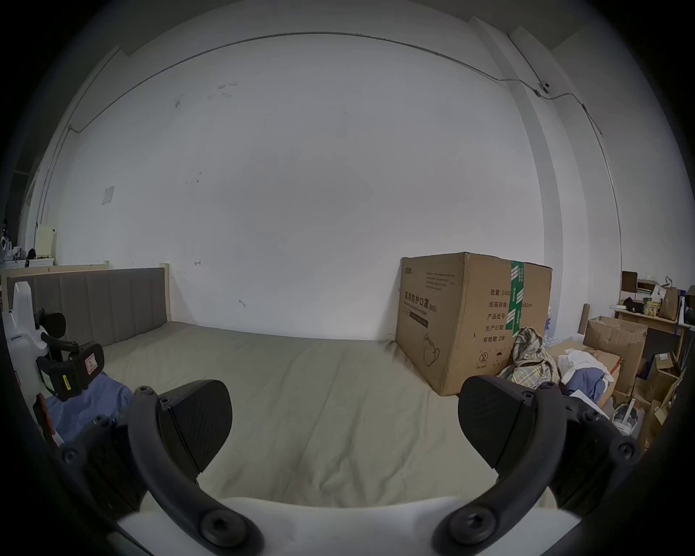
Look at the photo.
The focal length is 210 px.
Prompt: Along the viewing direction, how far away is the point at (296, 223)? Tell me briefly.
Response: Depth: 43.7 inches.

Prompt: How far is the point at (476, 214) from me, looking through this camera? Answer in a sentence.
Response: It's 46.9 inches away.

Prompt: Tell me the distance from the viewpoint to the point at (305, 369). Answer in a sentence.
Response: I'd say 29.8 inches.

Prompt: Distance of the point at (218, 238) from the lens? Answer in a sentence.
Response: It's 42.3 inches away.

